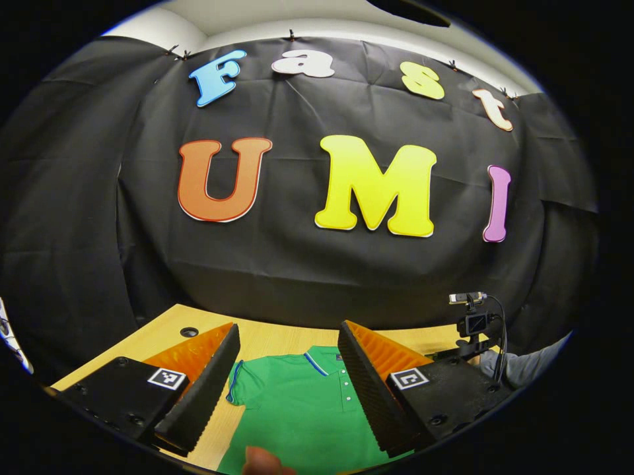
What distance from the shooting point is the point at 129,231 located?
0.52m

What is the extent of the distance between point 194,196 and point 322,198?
388 millimetres

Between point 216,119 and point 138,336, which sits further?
point 216,119

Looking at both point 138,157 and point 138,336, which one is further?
point 138,157

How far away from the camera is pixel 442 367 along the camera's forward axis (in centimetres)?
6.6

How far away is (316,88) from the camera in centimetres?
56.5

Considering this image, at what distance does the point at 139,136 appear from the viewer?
1.583 feet

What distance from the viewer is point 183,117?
0.55 m

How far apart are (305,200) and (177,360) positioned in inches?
20.72

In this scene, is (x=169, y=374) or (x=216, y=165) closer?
(x=169, y=374)

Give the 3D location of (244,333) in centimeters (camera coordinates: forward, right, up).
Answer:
(49.8, -19.3, -30.0)

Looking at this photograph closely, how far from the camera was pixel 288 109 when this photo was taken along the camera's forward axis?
1.870 ft

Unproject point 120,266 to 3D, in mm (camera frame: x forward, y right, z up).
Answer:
(490, -680, -115)

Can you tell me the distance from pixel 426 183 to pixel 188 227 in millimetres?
736

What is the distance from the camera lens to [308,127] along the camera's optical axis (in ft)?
1.86

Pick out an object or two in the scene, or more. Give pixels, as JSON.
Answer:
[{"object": "shirt", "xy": [294, 409]}]

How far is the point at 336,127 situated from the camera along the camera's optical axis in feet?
1.85

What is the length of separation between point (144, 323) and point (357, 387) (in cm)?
89.8
